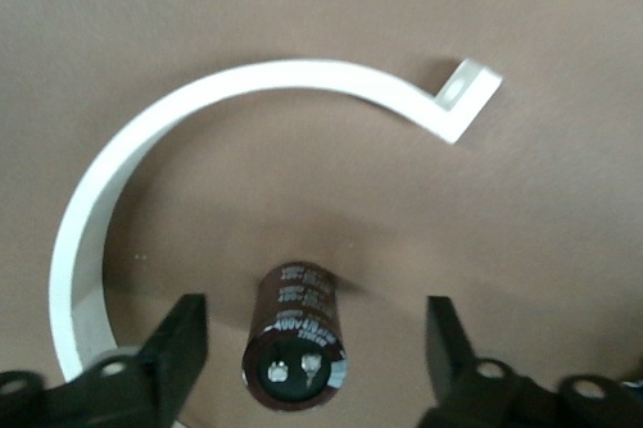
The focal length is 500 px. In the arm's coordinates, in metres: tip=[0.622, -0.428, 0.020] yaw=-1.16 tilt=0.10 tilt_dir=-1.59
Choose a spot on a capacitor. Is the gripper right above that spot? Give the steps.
Capacitor: at (297, 336)
Where the gripper would land: (315, 334)
Error right in the picture ~ -0.006 m
Error up in the picture ~ 0.012 m
Picture right, in the arm's axes = (cos(yaw), sin(yaw)) = (cos(-1.16), sin(-1.16)) = (0.399, -0.917)
Picture up, in the arm's axes = (-sin(yaw), cos(yaw)) = (0.917, 0.399)
Move = error right * picture right + error up * picture up = -0.006 * (0.399, -0.917) + 0.012 * (0.917, 0.399) = (0.009, 0.010) m
New position = tip + move = (0.622, -0.428) + (0.009, 0.010) = (0.631, -0.418) m
Distance to move = sqrt(0.009**2 + 0.010**2) = 0.013 m
Lined up (within 0.02 m)? 0.013 < 0.02, so yes
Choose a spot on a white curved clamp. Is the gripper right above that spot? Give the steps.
White curved clamp: at (173, 110)
Where the gripper would land: (315, 334)
Error right in the picture ~ -0.039 m
Error up in the picture ~ 0.075 m
Picture right, in the arm's axes = (cos(yaw), sin(yaw)) = (cos(-1.16), sin(-1.16)) = (0.399, -0.917)
Picture up, in the arm's axes = (-sin(yaw), cos(yaw)) = (0.917, 0.399)
Move = error right * picture right + error up * picture up = -0.039 * (0.399, -0.917) + 0.075 * (0.917, 0.399) = (0.053, 0.066) m
New position = tip + move = (0.622, -0.428) + (0.053, 0.066) = (0.675, -0.362) m
Distance to move = sqrt(0.053**2 + 0.066**2) = 0.085 m
Lined up (within 0.02 m)? 0.085 >= 0.02, so no
